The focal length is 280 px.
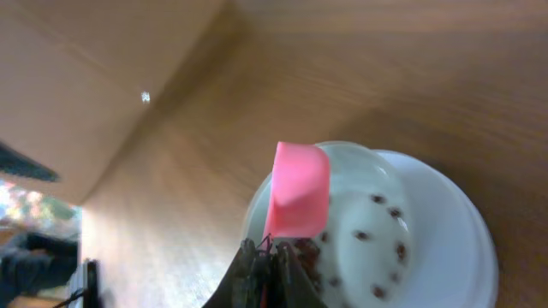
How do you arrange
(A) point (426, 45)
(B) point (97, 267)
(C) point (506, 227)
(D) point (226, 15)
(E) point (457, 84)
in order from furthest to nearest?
(D) point (226, 15), (B) point (97, 267), (A) point (426, 45), (E) point (457, 84), (C) point (506, 227)

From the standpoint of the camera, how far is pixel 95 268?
558 mm

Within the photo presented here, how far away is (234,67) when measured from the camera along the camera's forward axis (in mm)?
588

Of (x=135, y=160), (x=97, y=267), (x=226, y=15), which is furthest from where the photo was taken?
(x=226, y=15)

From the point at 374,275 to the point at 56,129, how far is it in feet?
2.871

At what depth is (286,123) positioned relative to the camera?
383 mm

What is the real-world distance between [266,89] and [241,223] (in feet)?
0.745

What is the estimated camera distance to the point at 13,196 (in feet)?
6.564

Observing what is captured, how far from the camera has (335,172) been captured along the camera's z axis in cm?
21.7

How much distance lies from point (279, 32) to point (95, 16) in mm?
508

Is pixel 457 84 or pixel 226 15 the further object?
pixel 226 15

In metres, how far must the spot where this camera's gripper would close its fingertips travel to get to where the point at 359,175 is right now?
0.133

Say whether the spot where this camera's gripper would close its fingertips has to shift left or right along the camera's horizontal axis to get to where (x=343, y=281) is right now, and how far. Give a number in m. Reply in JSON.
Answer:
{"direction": "right", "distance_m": 0.050}

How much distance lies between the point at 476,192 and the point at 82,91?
2.883 ft

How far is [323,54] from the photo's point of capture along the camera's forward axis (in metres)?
0.406

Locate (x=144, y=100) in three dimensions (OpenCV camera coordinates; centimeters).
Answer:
(-38.5, -16.1, 83.8)

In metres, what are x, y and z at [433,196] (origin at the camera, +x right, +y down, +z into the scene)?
(0.105, 0.028, 0.180)

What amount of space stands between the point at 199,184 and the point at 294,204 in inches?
14.57

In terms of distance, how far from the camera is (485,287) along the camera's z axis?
0.511 ft

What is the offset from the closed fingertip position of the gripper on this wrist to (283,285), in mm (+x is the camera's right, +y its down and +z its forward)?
(3, -4, -31)

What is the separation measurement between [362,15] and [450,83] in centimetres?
19.1

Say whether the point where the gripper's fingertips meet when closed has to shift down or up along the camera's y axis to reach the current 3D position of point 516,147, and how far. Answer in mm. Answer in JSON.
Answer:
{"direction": "up", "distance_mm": 39}

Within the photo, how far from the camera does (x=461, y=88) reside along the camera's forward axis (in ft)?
0.805

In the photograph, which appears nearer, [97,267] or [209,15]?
[97,267]

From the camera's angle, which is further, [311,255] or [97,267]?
[97,267]

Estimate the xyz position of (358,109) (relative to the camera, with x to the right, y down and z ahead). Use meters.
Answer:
(0.097, -0.050, 0.311)

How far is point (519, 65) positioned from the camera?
223mm
